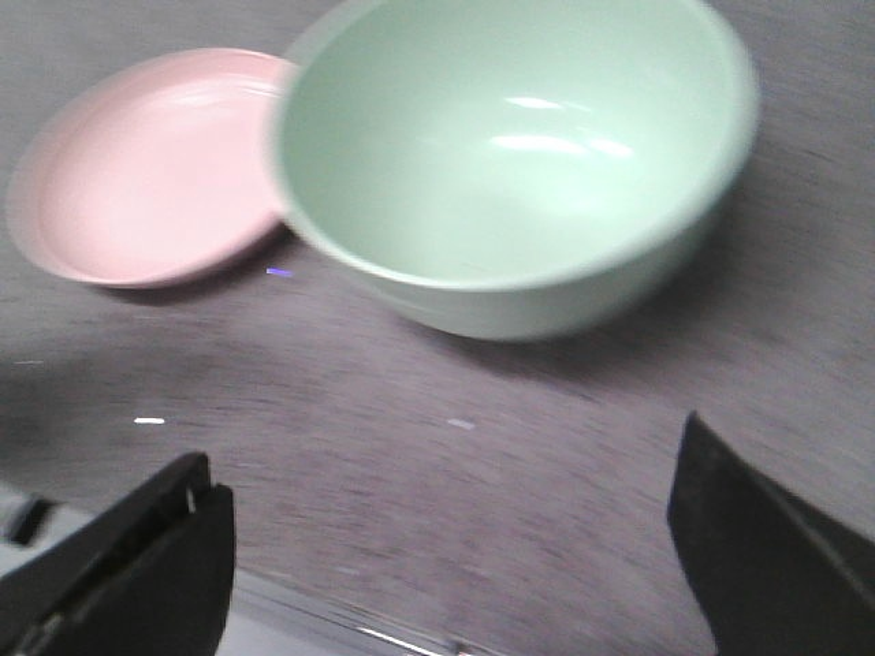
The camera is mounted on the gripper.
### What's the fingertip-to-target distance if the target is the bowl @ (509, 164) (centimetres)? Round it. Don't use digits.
Twenty-eight centimetres.

